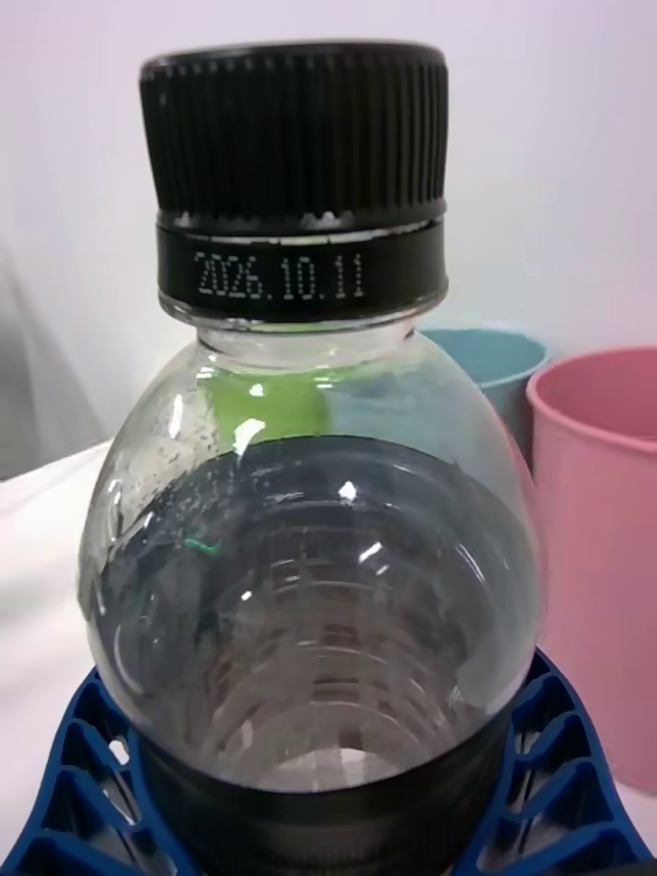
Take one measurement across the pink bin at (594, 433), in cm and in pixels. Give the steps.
Physical size: about 21.8 cm
Edges: (592, 353), (592, 716)
Size in pixels = 716 - 353 = 363 px
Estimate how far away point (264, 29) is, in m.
0.48
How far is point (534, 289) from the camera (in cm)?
40.1
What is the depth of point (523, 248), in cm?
39.5
